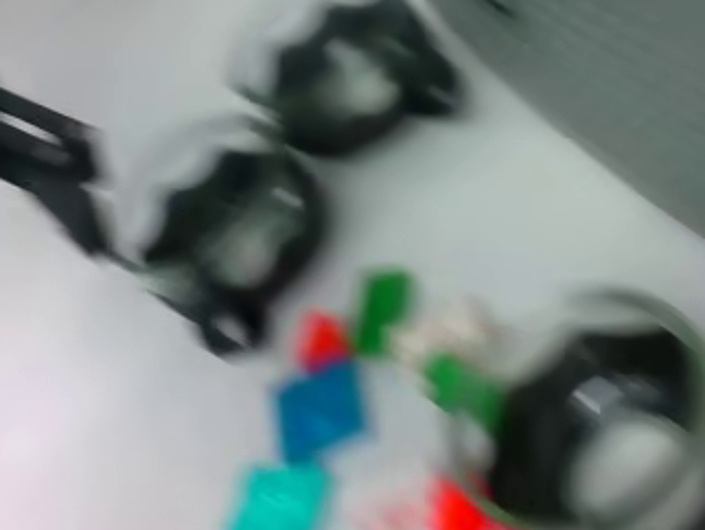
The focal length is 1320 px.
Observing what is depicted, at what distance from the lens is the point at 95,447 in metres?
0.510

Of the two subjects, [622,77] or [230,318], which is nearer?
[622,77]

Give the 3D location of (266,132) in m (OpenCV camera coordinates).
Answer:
(-0.033, -0.051, 0.507)

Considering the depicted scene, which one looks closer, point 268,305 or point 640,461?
point 640,461

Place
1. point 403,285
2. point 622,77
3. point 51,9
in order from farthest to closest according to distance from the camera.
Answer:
point 51,9 > point 403,285 > point 622,77

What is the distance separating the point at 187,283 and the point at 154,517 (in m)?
0.082

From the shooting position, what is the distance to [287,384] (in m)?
0.462

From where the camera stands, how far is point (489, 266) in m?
0.456

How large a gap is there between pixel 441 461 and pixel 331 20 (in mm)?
201

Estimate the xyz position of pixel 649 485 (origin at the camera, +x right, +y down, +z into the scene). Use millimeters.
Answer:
(83, 61, 372)

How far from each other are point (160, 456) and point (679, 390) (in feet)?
0.661

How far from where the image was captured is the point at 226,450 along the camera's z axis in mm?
474

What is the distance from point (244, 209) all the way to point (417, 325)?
8.6cm

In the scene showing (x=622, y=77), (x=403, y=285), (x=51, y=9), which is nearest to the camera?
(x=622, y=77)

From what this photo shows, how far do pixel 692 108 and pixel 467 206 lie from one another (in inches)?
6.87

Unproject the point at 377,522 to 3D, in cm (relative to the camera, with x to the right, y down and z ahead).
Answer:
(0.8, 7.9, 41.4)

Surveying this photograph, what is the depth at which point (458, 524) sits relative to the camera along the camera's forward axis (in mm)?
393

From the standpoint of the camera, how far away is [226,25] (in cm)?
63.0

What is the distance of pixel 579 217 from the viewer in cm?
44.6

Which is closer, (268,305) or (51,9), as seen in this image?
(268,305)

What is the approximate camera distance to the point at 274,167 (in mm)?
495

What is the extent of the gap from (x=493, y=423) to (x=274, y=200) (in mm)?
132

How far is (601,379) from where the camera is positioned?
1.278 ft
